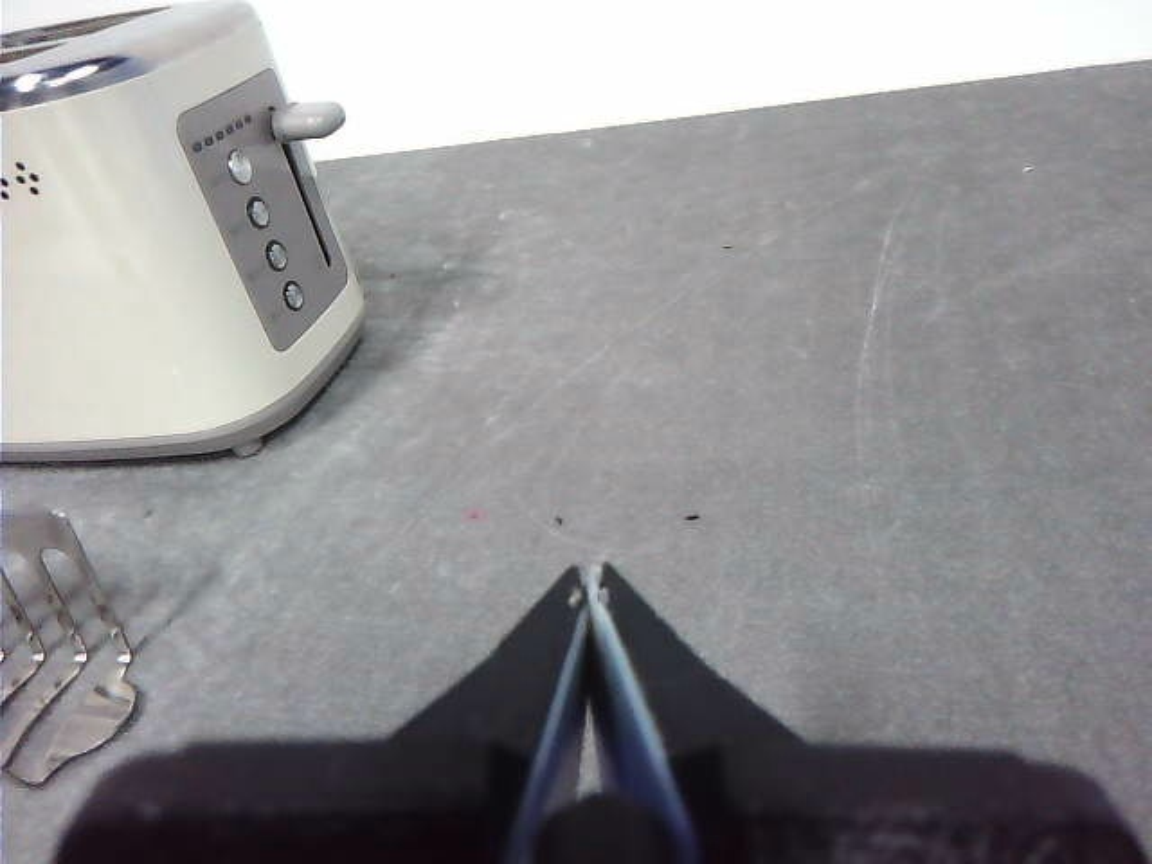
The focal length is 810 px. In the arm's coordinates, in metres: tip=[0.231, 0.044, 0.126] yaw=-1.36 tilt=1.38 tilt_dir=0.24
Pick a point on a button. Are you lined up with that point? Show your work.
Button: at (240, 166)
Where the gripper would land if it went straight down: below the picture
Gap right in the picture ≈ -0.151 m
Gap up in the picture ≈ 0.270 m
Picture right, in the arm's axes = (cos(yaw), sin(yaw)) = (cos(-1.36), sin(-1.36)) = (0.209, -0.978)
Picture up, in the arm's axes = (-sin(yaw), cos(yaw)) = (0.978, 0.209)
Move = gap right × picture right + gap up × picture up = -0.151 × (0.209, -0.978) + 0.270 × (0.978, 0.209) = (0.233, 0.204) m
Target = tip + move = (0.231, 0.044) + (0.233, 0.204) = (0.464, 0.248) m
Distance to move = √(0.233² + 0.204²) = 0.310 m
Lined up (within 0.02 m)? 0.310 ≥ 0.02, so no
